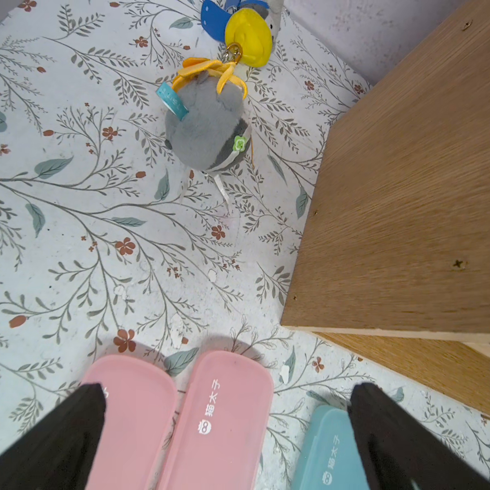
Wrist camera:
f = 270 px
Query: How far ahead along the tool axis is the frosted pink pencil case located at 225,414 from the TCP, in inches? Number only.
Result: 3
Query: Are the gripper fingertips closer than 5 inches to the teal case located at 331,463? (yes/no)
Result: no
Query: how far up or down should you move the gripper, in its own frame, to line up on the frosted pink pencil case located at 225,414, in inches? Number only. Count up as positive.
Result: -5
